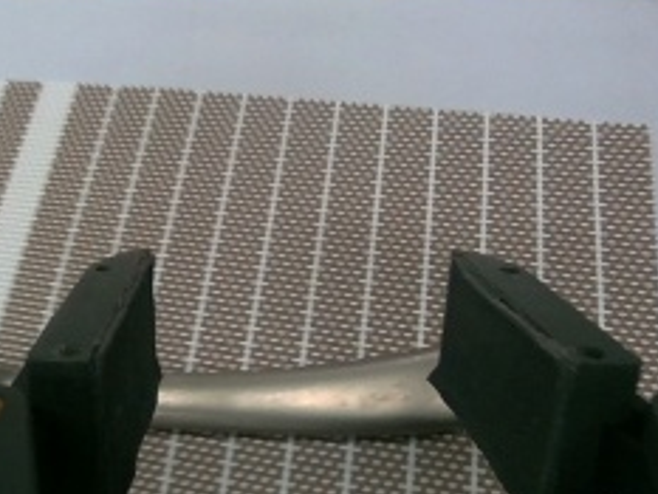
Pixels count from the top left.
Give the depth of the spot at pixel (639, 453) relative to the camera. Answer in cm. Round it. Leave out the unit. 7
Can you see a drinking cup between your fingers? No, there's no cup.
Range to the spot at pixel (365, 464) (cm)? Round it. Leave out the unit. 13
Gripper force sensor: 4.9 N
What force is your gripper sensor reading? My gripper force sensor is reading 4.9 N.
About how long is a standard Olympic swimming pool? A standard Olympic swimming pool is 50 metres long.
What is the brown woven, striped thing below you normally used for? Protecting a table during meals
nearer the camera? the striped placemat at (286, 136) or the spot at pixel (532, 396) spot at pixel (532, 396)
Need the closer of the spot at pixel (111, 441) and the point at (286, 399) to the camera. spot at pixel (111, 441)
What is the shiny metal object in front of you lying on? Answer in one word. Placemat
